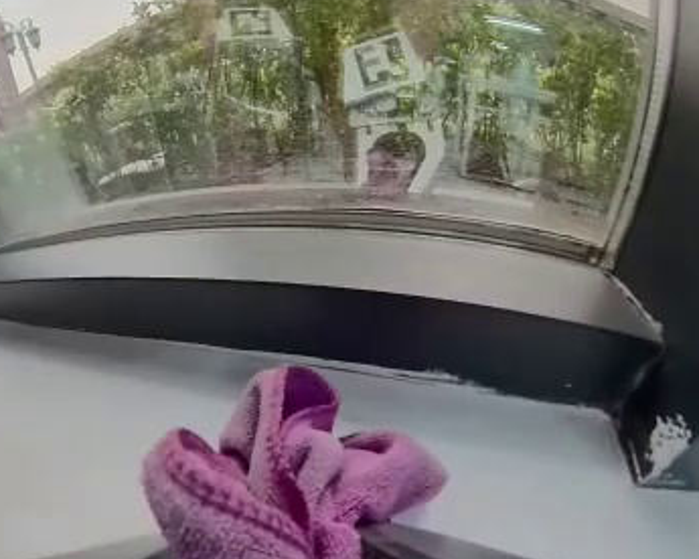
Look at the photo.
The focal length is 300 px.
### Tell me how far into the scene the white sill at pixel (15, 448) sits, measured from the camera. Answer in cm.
about 10.0 centimetres

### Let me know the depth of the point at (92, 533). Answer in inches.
about 2.9 inches

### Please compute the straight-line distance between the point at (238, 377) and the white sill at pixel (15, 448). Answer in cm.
about 16.0 centimetres

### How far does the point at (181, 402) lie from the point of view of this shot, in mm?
about 136 millimetres

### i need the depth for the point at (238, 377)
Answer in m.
about 0.149 metres

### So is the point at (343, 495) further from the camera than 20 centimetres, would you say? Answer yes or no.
no

